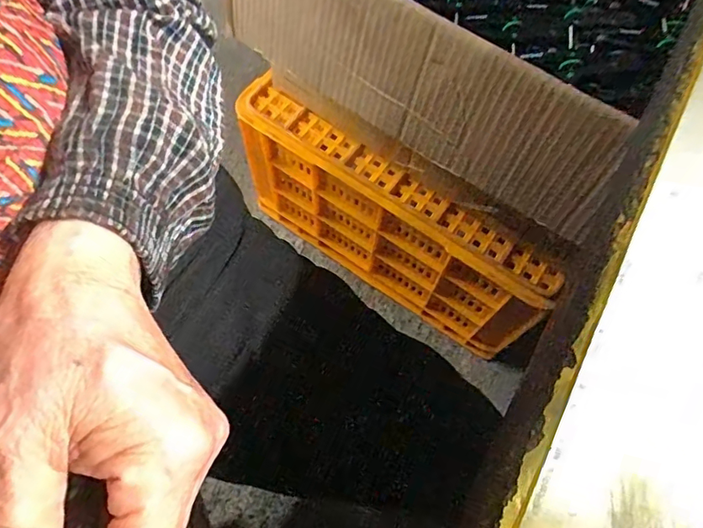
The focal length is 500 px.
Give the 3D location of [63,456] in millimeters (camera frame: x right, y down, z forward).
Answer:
(-84, 56, 146)

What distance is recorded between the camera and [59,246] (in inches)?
6.55

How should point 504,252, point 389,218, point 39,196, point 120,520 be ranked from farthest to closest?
point 389,218
point 504,252
point 39,196
point 120,520

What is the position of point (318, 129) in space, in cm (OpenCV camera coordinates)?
(-4.4, -17.8, 65.8)

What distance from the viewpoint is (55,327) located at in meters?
0.149

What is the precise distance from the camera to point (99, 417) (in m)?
0.143

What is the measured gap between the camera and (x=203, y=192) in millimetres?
221

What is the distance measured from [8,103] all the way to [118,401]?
0.381 feet

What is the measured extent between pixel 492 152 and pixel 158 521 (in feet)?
1.251

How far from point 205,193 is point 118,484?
0.124 meters

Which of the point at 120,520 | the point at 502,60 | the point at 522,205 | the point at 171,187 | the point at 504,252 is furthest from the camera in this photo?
the point at 504,252

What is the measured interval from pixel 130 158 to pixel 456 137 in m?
0.312

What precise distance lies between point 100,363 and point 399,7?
1.174 ft

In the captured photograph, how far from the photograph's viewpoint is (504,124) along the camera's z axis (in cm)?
40.7

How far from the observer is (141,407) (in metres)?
0.147

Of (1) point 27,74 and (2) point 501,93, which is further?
(2) point 501,93

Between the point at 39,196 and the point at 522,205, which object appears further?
the point at 522,205

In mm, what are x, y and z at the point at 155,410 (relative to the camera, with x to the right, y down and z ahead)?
(-58, 43, 148)

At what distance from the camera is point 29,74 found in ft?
0.615

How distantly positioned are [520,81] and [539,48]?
0.192 feet

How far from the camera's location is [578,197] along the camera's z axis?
419 millimetres

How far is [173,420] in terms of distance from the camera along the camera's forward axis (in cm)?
14.9

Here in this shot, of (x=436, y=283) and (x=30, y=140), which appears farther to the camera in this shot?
(x=436, y=283)
